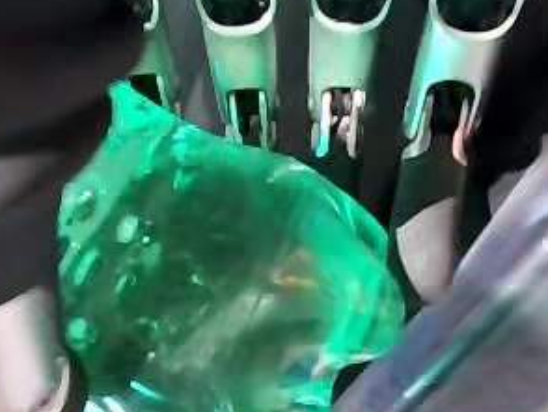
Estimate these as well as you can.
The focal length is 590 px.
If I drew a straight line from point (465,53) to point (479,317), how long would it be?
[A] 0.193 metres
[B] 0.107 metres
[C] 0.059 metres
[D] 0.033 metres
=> [C]
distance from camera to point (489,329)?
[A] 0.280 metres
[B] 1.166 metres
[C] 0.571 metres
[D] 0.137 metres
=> [D]
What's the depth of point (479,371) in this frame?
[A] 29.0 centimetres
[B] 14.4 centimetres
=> [B]
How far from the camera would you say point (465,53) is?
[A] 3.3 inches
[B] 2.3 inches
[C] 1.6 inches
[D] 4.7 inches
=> [D]
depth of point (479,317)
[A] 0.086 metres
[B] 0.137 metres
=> [B]
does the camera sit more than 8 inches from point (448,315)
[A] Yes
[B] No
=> [B]
